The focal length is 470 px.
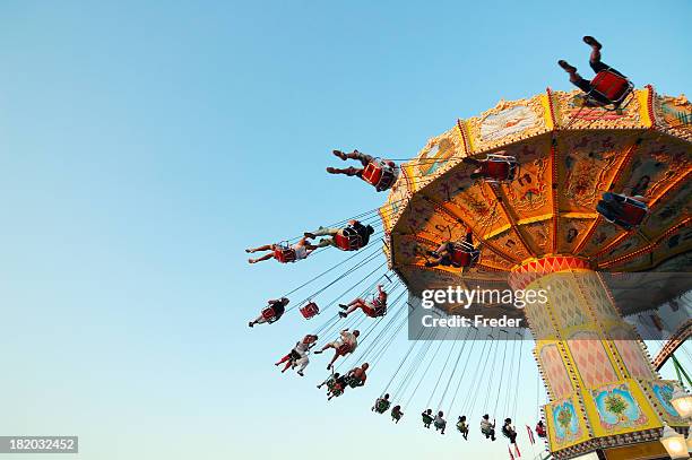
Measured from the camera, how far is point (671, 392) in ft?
33.9

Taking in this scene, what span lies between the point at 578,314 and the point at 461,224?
360cm

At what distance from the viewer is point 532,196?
38.9ft

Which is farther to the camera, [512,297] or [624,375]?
[512,297]

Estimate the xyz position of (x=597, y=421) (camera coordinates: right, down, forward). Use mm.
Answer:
(5370, 4079, 10062)

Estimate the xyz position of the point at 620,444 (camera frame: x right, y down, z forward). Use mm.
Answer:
(5712, 4476, 9820)

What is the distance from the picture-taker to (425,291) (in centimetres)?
1561

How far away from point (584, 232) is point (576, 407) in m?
4.48

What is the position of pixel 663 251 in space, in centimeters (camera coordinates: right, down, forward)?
(905, 61, 1345)

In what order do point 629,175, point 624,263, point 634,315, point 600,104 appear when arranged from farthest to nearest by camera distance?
point 634,315 → point 624,263 → point 629,175 → point 600,104

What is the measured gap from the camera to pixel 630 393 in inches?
396

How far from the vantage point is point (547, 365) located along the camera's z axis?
454 inches

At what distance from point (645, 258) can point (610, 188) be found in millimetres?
3511

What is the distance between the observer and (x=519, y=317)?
54.4 ft

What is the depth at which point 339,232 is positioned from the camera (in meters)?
11.4

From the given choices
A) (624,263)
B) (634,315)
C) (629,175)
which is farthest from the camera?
(634,315)

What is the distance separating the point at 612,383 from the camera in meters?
10.4

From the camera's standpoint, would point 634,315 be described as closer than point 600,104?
No

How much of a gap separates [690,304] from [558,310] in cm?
829

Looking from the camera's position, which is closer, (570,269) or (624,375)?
(624,375)

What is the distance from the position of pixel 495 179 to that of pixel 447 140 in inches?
83.4

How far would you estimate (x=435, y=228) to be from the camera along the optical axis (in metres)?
13.0

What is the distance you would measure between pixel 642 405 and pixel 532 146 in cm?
603
